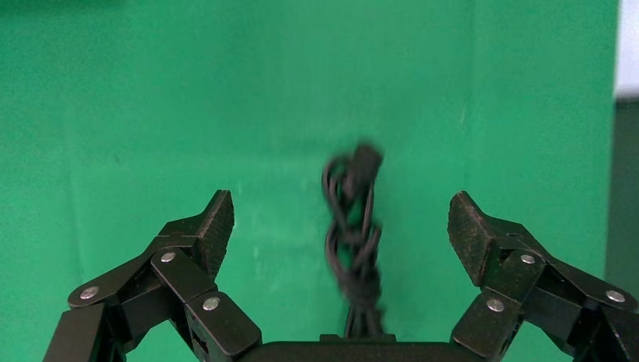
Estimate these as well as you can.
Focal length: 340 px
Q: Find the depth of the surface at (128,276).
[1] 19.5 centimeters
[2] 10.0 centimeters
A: 2
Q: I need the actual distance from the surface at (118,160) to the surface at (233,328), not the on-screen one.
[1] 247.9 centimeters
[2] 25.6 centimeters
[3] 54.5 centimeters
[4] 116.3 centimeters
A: 2
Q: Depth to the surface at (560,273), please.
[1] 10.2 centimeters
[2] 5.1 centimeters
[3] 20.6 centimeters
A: 1
